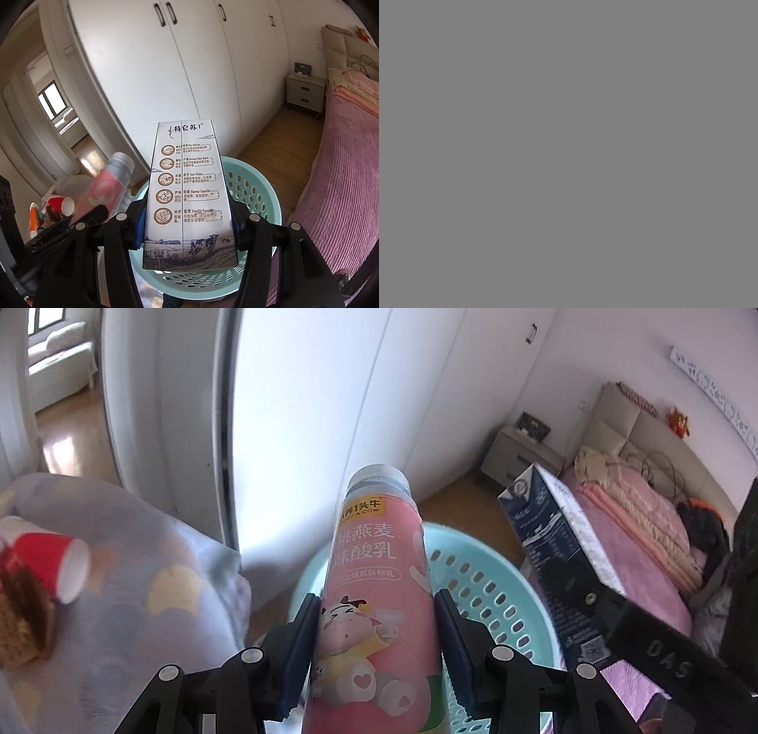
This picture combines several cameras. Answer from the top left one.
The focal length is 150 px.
Input: From this photo, how wide is the white milk carton near x=187, y=194, in mm?
Output: 50 millimeters.
